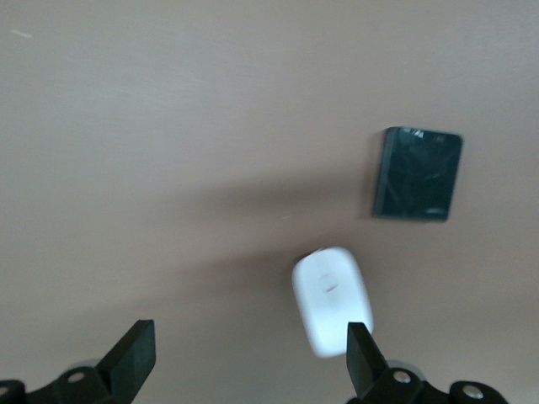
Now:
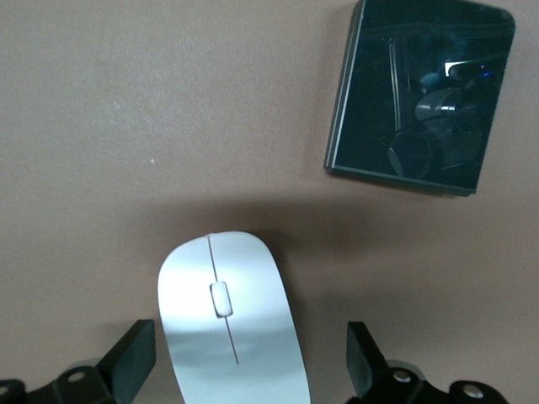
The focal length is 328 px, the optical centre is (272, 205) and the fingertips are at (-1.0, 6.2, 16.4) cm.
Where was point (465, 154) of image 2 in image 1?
[440, 204]
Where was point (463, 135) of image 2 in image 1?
[439, 195]
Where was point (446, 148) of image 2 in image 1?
[432, 204]
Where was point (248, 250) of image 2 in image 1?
[344, 257]
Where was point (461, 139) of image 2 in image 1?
[439, 200]
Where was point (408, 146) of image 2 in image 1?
[414, 203]
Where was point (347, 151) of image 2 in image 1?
[386, 207]
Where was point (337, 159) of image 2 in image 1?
[382, 212]
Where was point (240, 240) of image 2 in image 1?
[340, 252]
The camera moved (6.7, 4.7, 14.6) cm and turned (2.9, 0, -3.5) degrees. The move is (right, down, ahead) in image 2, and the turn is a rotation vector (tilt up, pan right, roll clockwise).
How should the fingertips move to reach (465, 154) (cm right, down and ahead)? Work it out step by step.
Same point in image 1: (440, 204)
Lens distortion: small
With the camera's turn undone = (440, 204) rotated by (-2.9, 0, 3.5) degrees = (440, 231)
Parallax in y = 231 − 154 = 77 px
Pixels from centre = 231 − 205 = 26 px
Depth = (focal length × move down − pixels from centre × move ahead) / parallax = (328 × 4.7 − 26 × 14.6) / 77 = (1541.6 − 379.6) / 77 = 1162 / 77 = 15.1 cm
Right of the camera = (x − centre x) × depth / focal length = (465 − 272) × 15.1 / 328 = 8.9 cm
Down from the camera = (y − centre y) × depth / focal length = (154 − 205) × 15.1 / 328 = -2.3 cm
From the fingertips = (right, down, depth) − fingertips = (8.9, -2.3, 15.1) − (-1.0, 6.2, 16.4) = (9.9, -8.5, -1.3) cm
If I closed now, would that point be between the fingertips? no
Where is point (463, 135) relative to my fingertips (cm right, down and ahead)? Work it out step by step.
Same point in image 1: (439, 195)
Lens distortion: small
With the camera's turn undone = (439, 195) rotated by (-2.9, 0, 3.5) degrees = (439, 222)
Parallax in y = 222 − 135 = 87 px
Pixels from centre = 222 − 205 = 17 px
Depth = (focal length × move down − pixels from centre × move ahead) / parallax = (328 × 4.7 − 17 × 14.6) / 87 = (1541.6 − 248.2) / 87 = 1293.4 / 87 = 14.9 cm
Right of the camera = (x − centre x) × depth / focal length = (463 − 272) × 14.9 / 328 = 8.7 cm
Down from the camera = (y − centre y) × depth / focal length = (135 − 205) × 14.9 / 328 = -3.2 cm
From the fingertips = (right, down, depth) − fingertips = (8.7, -3.2, 14.9) − (-1.0, 6.2, 16.4) = (9.7, -9.4, -1.5) cm
If I closed now, would that point be between the fingertips? no
